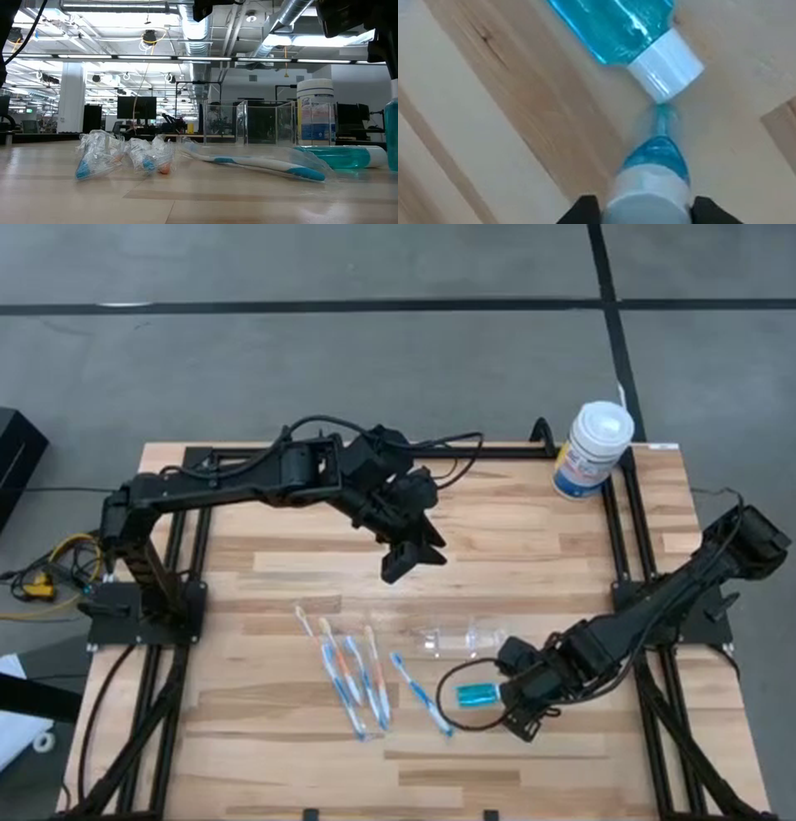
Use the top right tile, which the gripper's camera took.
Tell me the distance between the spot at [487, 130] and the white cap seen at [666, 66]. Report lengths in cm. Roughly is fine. 9 cm
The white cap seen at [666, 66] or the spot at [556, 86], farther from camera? the spot at [556, 86]
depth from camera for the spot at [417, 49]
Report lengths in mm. 197 mm
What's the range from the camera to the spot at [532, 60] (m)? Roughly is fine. 0.19 m
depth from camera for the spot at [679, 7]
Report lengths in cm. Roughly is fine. 17 cm
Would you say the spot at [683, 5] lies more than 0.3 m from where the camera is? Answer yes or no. no
